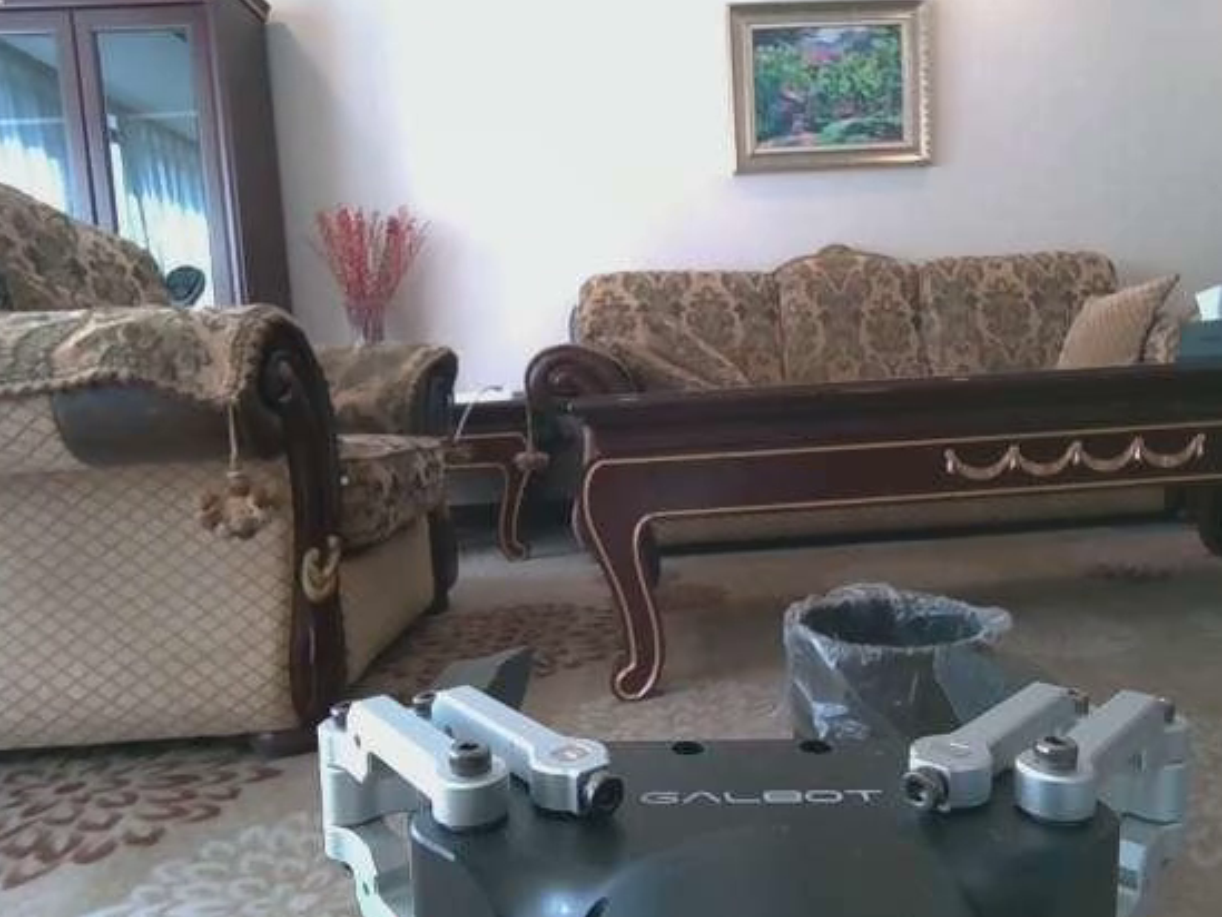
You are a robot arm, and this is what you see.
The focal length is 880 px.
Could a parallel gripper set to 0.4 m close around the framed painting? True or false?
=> False.
